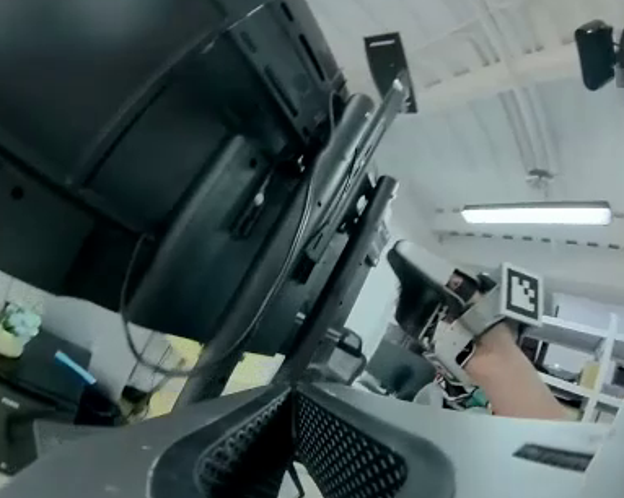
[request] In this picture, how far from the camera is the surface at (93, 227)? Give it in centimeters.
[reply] 21.9 centimeters
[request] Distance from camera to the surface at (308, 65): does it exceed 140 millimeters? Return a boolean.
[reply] true
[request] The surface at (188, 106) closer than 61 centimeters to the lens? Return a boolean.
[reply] true
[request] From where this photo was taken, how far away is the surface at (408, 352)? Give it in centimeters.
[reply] 215.5 centimeters
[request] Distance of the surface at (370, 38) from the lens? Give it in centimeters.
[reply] 54.5 centimeters
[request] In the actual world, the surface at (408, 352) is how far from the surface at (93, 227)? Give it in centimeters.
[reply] 247.5 centimeters
